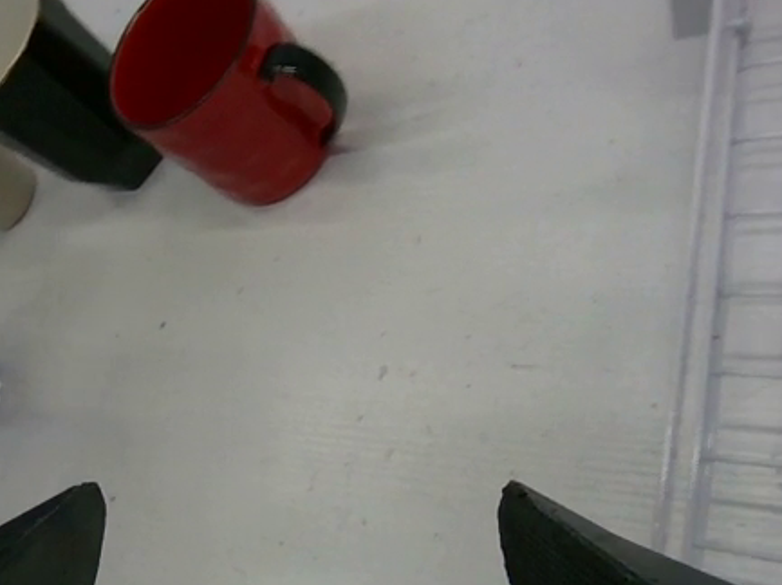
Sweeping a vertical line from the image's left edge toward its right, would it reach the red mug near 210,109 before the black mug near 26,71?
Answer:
no
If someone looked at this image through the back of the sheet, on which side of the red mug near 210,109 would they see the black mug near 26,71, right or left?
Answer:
right
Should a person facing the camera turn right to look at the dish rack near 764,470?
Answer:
no
